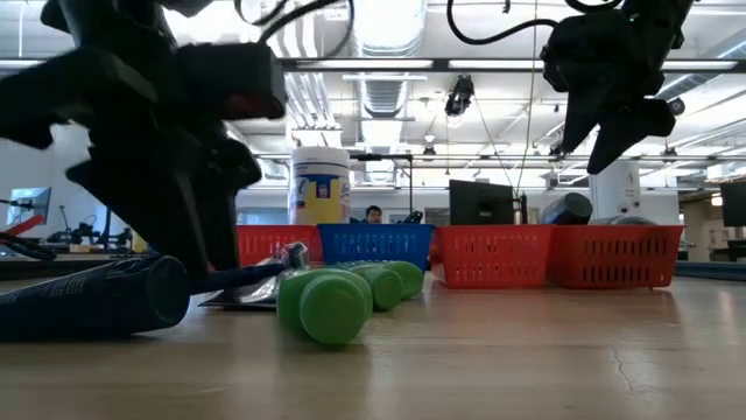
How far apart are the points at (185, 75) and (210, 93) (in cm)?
1.7
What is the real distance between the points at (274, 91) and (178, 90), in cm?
5.2
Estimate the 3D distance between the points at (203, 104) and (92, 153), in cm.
8.8
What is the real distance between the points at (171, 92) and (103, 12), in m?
0.067
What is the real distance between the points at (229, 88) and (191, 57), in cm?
2.5
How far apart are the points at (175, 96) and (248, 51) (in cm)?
4.8
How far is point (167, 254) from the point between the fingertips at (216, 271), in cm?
3.3
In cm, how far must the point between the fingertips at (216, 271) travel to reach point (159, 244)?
3.8
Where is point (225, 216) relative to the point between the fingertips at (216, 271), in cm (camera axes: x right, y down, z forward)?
-0.6, -3.2, 3.0
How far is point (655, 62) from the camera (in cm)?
34.6
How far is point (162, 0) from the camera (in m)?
0.235
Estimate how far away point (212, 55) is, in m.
0.219
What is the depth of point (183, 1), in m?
0.230
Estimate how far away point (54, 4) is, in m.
0.247
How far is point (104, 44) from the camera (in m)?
0.147
